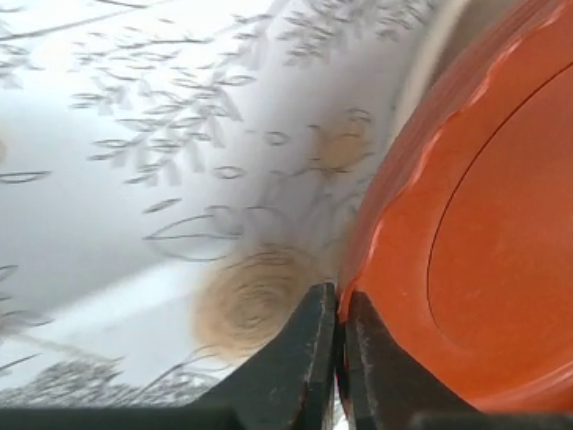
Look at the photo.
Input: Estimate the camera's range to the point at <63, 240>.
a. 1.4 inches
b. 12.1 inches
c. 2.9 inches
d. 5.9 inches
Output: d
Input: Estimate the camera's range to the point at <151, 256>.
a. 13.6 inches
b. 6.4 inches
Output: b
Input: Estimate the camera's range to the point at <562, 193>.
a. 3.0 inches
b. 6.4 inches
c. 4.4 inches
Output: b
Input: Estimate the camera's range to the point at <393, 314>.
a. 1.7 inches
b. 4.0 inches
c. 2.6 inches
d. 6.1 inches
Output: d
Input: Estimate the camera's range to the point at <570, 185>.
a. 6.3 inches
b. 4.0 inches
c. 15.7 inches
d. 10.0 inches
Output: a
